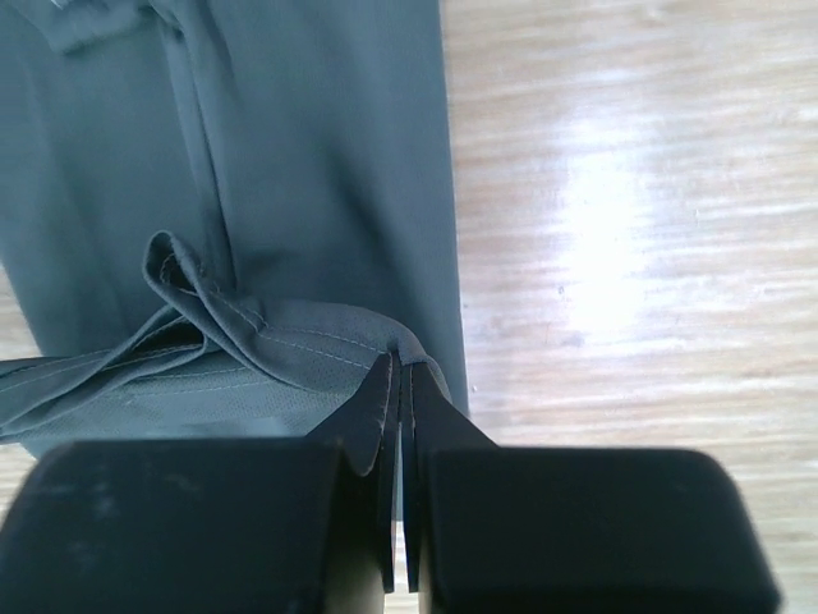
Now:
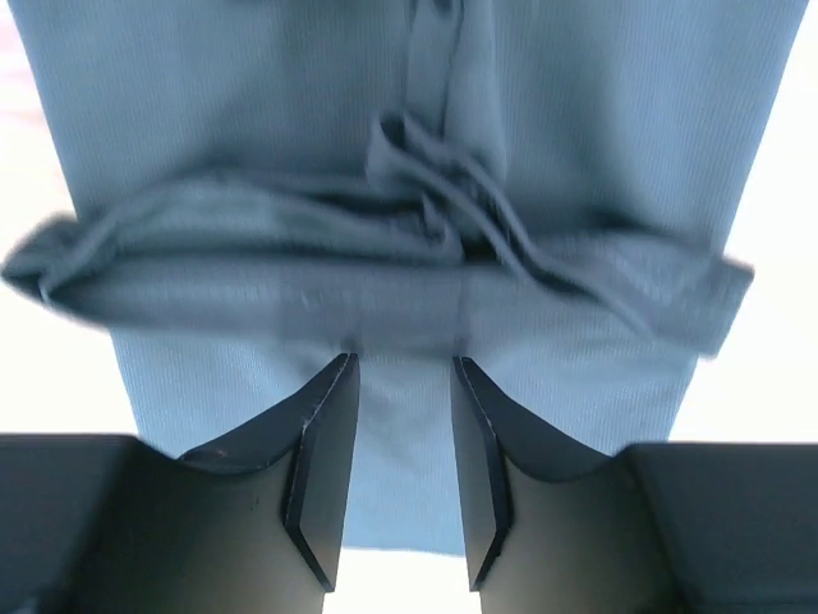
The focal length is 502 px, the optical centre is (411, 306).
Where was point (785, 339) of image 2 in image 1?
[537, 257]
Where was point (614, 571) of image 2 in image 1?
on the gripper
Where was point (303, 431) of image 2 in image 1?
on the gripper
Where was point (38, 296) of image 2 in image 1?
out of view
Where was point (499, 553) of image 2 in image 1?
on the gripper
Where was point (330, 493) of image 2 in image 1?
on the gripper
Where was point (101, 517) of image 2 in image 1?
on the gripper
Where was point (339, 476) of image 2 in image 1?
on the gripper
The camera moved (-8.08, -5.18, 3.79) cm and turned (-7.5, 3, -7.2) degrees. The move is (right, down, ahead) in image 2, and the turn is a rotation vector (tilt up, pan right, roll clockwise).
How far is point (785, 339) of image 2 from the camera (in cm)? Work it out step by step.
Match in image 1: (537, 257)
Lens distortion: small
Without the rotation = (537, 257) rotated by (7.5, -3, 7.2) degrees = (521, 205)
Parallax in x = 521 - 785 = -264 px
Pixels from centre = 521 - 411 = 110 px
Depth = (focal length * move right - pixels from centre * move ahead) / parallax = (502 * (-8.08) - 110 * 3.79) / (-264) = (-4056.16 - 416.9) / (-264) = -4473.06 / (-264) = 16.9 cm
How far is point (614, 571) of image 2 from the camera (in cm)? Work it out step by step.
Match in image 1: it moves with the camera, so can't triangulate
Estimated depth ≈ 3.9 cm
